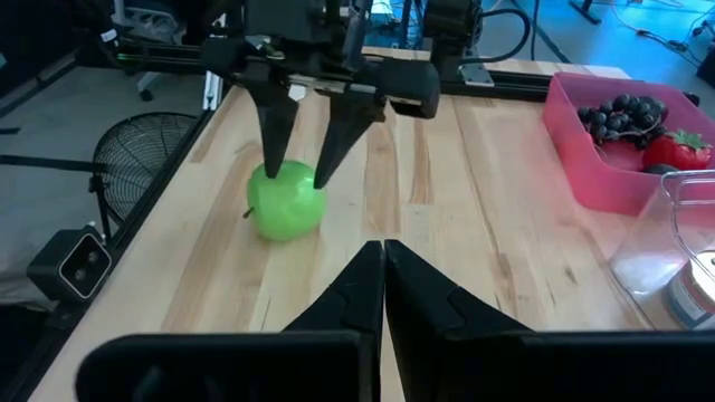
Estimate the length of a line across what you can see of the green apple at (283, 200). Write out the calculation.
Physical size ≈ 7.4 cm
Endpoints: (248, 206), (325, 194)
Apparent size = sqrt((325 - 248)^2 + (206 - 194)^2) = 78 px
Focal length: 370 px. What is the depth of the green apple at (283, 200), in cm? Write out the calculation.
Distance = focal length * physical size / apparent size = 370 * 7.4 / 78 = 35.1 cm
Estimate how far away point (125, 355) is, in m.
0.034
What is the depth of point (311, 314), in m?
0.064
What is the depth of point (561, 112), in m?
0.518
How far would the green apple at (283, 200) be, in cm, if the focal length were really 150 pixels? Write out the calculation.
Distance = focal length * physical size / apparent size = 150 * 7.4 / 78 = 14.2 cm
